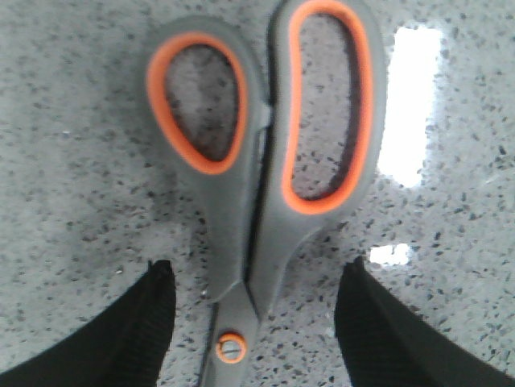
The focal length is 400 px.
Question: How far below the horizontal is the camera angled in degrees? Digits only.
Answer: 76

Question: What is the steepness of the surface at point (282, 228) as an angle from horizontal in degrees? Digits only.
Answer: 5

